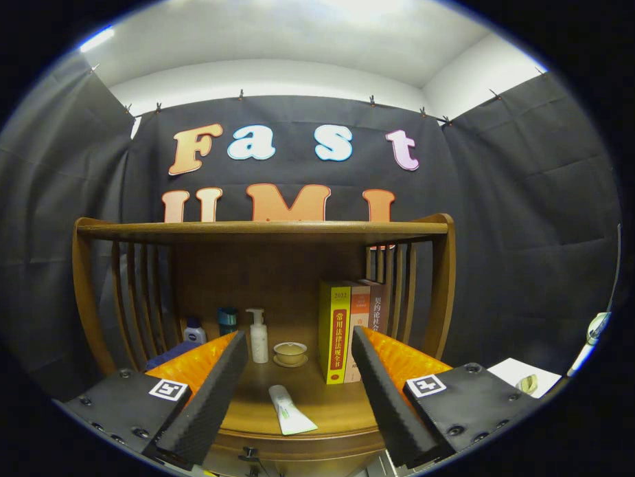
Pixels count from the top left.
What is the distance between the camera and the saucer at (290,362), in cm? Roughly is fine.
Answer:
52 cm
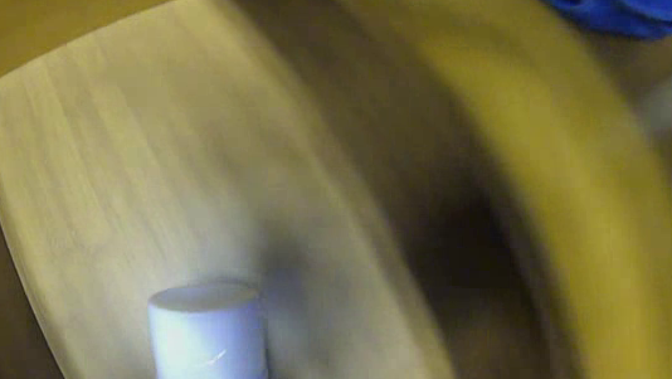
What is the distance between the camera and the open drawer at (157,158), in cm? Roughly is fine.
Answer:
19 cm
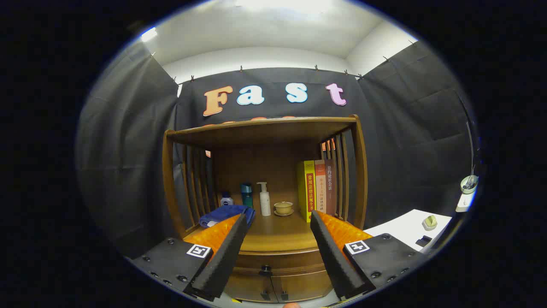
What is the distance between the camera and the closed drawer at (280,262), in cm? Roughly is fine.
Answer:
30 cm
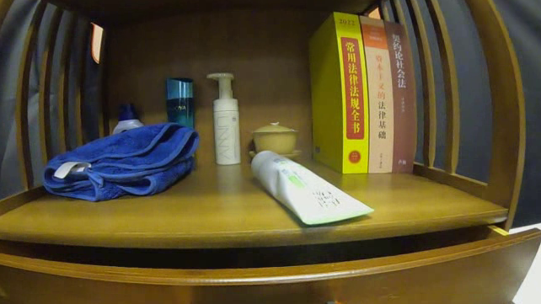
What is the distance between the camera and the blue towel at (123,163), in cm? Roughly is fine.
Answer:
30 cm
